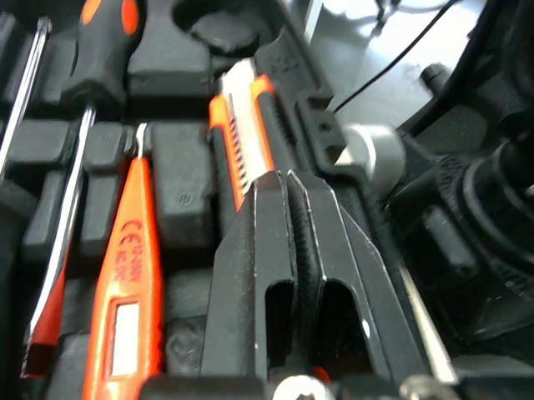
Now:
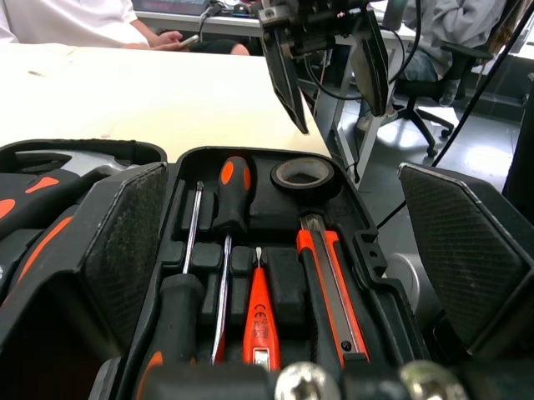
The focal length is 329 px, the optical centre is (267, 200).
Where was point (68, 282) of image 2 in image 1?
on the gripper
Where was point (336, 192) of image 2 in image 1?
[273, 37]
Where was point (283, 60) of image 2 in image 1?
out of view
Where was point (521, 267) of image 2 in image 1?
on the gripper
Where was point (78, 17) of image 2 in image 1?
out of view
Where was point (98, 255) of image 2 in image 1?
on the gripper
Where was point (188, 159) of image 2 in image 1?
out of view
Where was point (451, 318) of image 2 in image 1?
on the gripper
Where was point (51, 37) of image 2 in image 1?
out of view
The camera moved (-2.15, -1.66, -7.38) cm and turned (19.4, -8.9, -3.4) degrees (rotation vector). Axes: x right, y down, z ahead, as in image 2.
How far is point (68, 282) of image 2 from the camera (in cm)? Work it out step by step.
In image 1: it moves with the camera, so can't triangulate
Depth by eye: about 5.3 cm
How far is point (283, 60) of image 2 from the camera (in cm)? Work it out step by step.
In image 1: out of view, so can't triangulate
Depth by eye: about 26.1 cm
